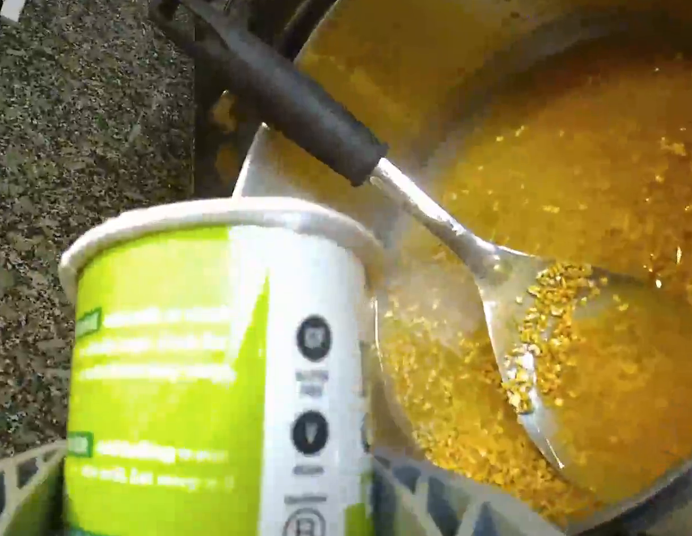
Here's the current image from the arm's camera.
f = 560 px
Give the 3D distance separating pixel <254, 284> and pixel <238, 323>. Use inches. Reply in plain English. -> Around 0.3 inches.
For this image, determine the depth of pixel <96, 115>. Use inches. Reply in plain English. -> It's about 23.5 inches away.
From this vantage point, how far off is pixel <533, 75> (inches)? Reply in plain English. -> About 9.6 inches.
